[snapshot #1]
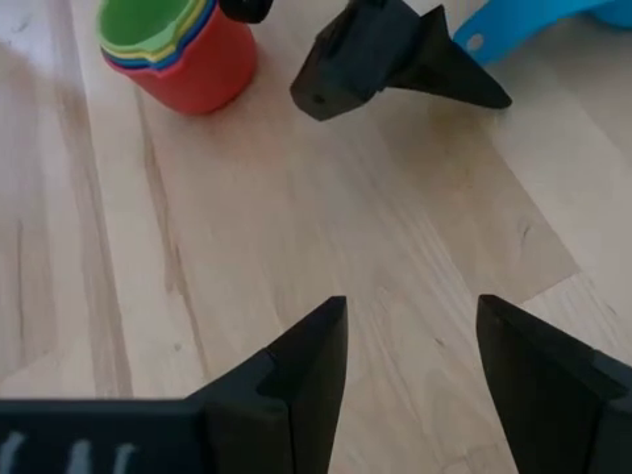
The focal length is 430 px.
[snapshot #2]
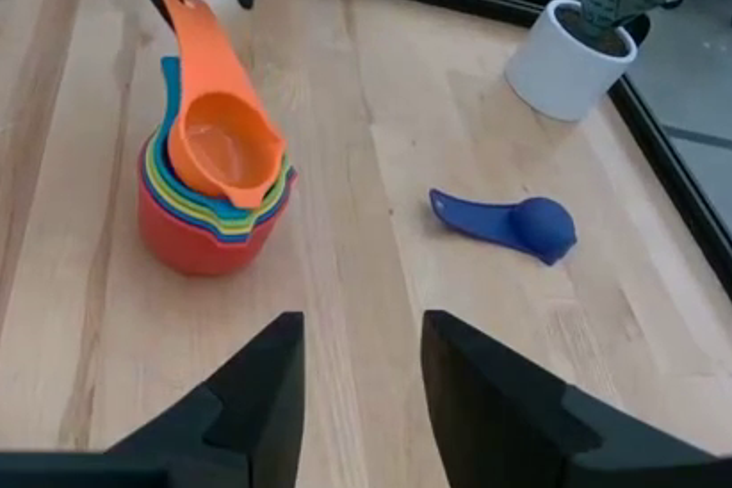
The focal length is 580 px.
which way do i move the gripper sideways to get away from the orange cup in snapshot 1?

right

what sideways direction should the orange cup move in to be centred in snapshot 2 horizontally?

right

